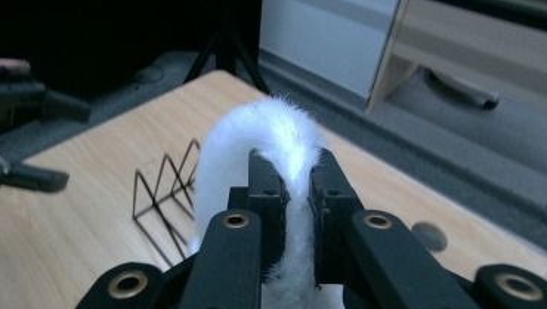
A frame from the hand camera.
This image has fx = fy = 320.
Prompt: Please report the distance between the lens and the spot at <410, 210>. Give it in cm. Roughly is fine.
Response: Its depth is about 49cm.

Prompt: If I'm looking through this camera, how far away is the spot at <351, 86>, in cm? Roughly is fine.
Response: Approximately 161cm.

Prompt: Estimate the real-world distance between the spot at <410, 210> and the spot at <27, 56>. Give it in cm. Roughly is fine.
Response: They're about 148cm apart.

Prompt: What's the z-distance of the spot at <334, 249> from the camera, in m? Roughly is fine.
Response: It's 0.08m away.

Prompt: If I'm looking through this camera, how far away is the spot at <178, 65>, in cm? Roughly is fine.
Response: 186cm from the camera.

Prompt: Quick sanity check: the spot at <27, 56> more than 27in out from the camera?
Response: yes

